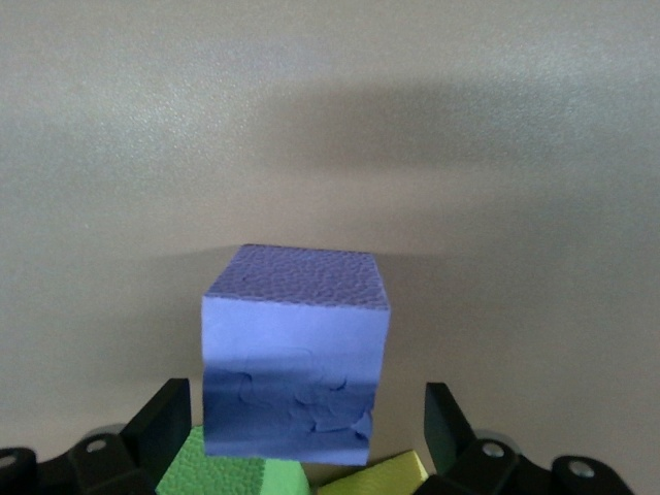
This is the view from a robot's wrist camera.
(1) If the two vertical halves of the frame changed places, would the green block at pixel (x=196, y=473) be found to the left of the centre line?
Solution: No.
(2) Rotate the picture 90 degrees anticlockwise: which edge, top or bottom, is the green block at pixel (x=196, y=473) now closer to?
Solution: Bottom.
(3) In pixel coordinates with the origin at the top-left and y increasing downward, which has the smaller y value: the green block at pixel (x=196, y=473) or the purple block at pixel (x=296, y=319)?
Solution: The purple block.
